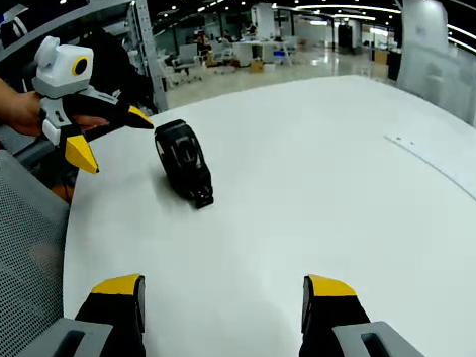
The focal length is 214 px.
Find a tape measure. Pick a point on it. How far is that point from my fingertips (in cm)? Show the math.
Where the fingertips would meet: at (230, 268), depth ~ 12.5 cm
Tape measure: at (185, 160), depth ~ 26.3 cm
Forward = object depth - fingertip depth = 26.3 - 12.5 = 13.8 cm
Right of the fingertips ~ -5.2 cm
Down from the fingertips ~ -7.5 cm
Total distance = sqrt(forward**2 + right**2 + down**2) = sqrt(13.8**2 + (-5.2)**2 + (-7.5)**2) = 16.5 cm
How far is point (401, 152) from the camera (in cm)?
28.2
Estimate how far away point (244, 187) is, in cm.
28.3
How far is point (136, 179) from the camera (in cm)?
33.7
